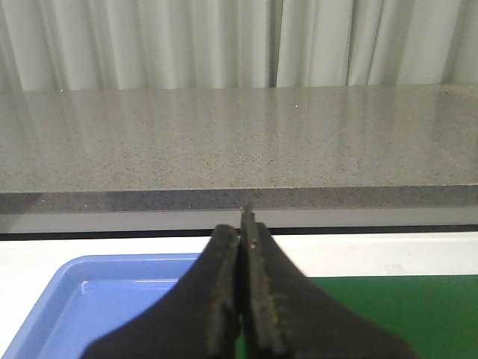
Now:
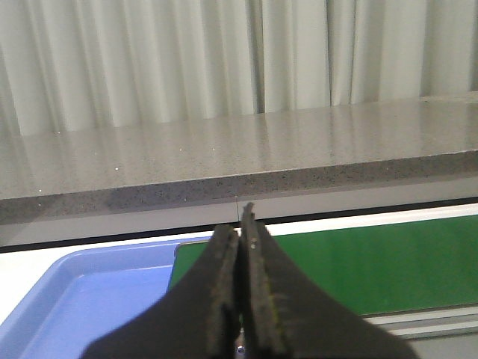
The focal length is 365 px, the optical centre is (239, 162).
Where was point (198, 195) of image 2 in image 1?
[203, 204]
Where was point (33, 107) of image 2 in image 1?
[35, 62]
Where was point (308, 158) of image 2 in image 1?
[318, 172]
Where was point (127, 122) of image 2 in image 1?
[132, 85]
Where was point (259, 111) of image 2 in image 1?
[270, 84]
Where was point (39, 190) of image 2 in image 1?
[43, 184]
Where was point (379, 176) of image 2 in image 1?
[389, 200]
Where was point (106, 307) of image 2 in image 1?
[108, 326]
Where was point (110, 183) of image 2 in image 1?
[115, 183]
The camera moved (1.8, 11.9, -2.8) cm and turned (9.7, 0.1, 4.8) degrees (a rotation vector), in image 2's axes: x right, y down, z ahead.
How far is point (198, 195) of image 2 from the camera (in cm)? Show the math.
Same point in image 1: (203, 204)
Lens distortion: small
Corrected for the turn = (203, 204) rotated by (-9.7, -0.1, -4.8) degrees = (207, 271)
Parallax in y = 271 - 195 = 76 px
Pixels from centre = 271 - 162 = 109 px
Depth = (focal length * move down - pixels from centre * move ahead) / parallax = (365 * 11.9 - 109 * (-2.8)) / 76 = (4343.5 - (-305.2)) / 76 = 4648.7 / 76 = 61.2 cm
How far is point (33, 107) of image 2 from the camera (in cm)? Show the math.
Same point in image 1: (35, 62)
Lens distortion: small
Corrected for the turn = (35, 62) rotated by (-9.7, -0.1, -4.8) degrees = (35, 143)
Parallax in y = 143 - 107 = 36 px
Pixels from centre = 143 - 162 = -19 px
Depth = (focal length * move down - pixels from centre * move ahead) / parallax = (365 * 11.9 - (-19) * (-2.8)) / 36 = (4343.5 - 53.2) / 36 = 4290.3 / 36 = 119.2 cm
